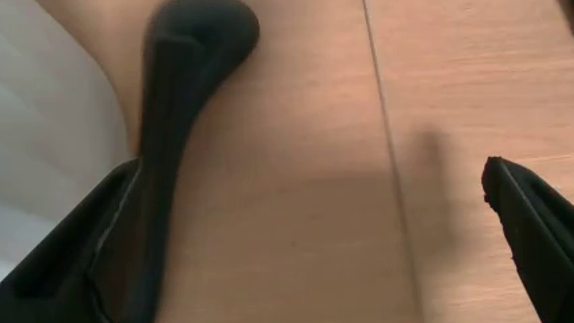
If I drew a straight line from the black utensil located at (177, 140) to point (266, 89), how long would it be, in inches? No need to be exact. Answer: Roughly 2 inches
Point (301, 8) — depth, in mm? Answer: Roughly 216 millimeters
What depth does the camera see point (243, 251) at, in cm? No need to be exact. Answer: Roughly 17 centimeters
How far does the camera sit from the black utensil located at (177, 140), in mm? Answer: Roughly 182 millimeters
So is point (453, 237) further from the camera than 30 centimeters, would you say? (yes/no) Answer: No
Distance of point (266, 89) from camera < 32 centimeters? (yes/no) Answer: Yes
